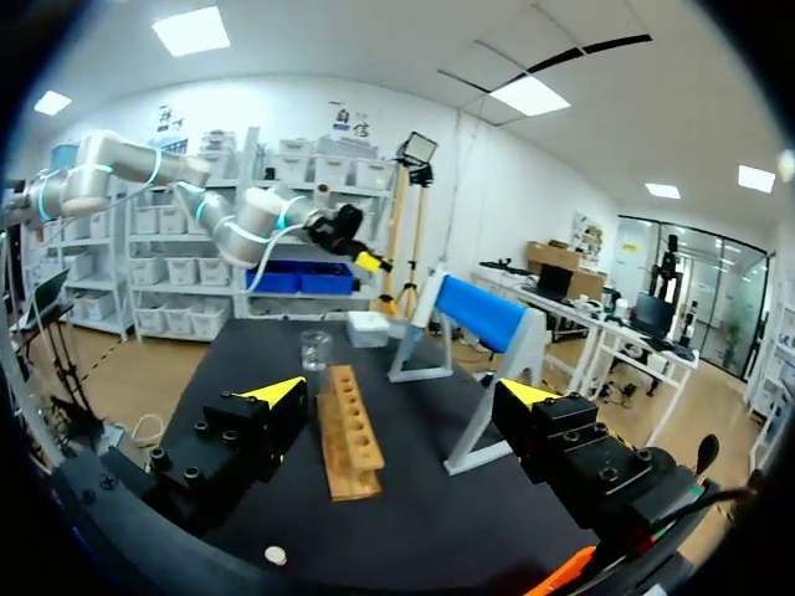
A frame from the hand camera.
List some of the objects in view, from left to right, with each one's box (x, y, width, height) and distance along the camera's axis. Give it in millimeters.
1. white storage bin: [165, 257, 33, 29]; 1553 mm
2. white storage bin: [196, 258, 34, 28]; 1677 mm
3. blue storage bin: [246, 261, 57, 32]; 1799 mm
4. white storage bin: [275, 155, 36, 28]; 1729 mm
5. white storage bin: [279, 139, 35, 17]; 1702 mm
6. blue storage bin: [299, 262, 56, 34]; 1884 mm
7. white storage bin: [314, 155, 38, 31]; 1800 mm
8. white storage bin: [355, 159, 39, 31]; 1882 mm
9. white desk: [472, 266, 132, 128]; 2331 mm
10. cardboard box: [527, 242, 53, 32]; 2993 mm
11. cardboard box: [566, 269, 39, 33]; 2861 mm

